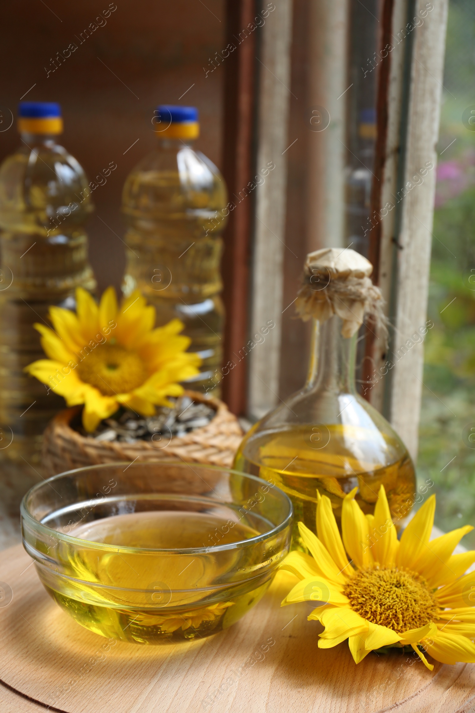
Question: Which one is farther, camera-wise: the glass bowl or the wicker basket?
Answer: the wicker basket

Question: How long is the sunflower center disc located at 392,598 in reality?
Answer: 5.1 cm

Question: What depth does the camera see the blue bottle cap located at 38,110 at?
Answer: 83.7 cm

